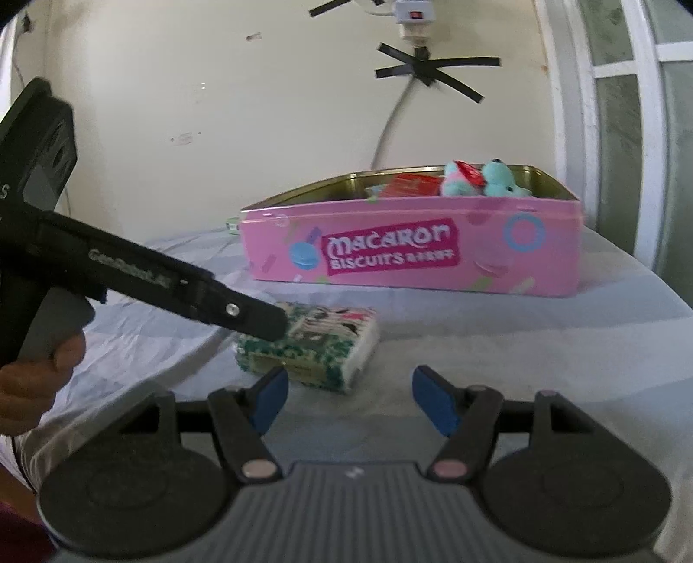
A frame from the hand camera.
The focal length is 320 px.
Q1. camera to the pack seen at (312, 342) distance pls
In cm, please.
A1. 17.3 cm.

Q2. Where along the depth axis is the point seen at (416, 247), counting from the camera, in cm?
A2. 23.6 cm.

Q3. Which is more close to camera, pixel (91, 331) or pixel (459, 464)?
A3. Pixel (459, 464).

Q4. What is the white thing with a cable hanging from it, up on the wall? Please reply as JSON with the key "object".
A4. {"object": "electrical plug or adapter"}

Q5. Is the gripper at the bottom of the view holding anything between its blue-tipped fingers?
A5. No, nothing

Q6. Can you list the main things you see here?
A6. pink box with items inside, small patterned pack, black grippers, hand, striped cloth, white plug and cable, black tape, glass-paned door or window

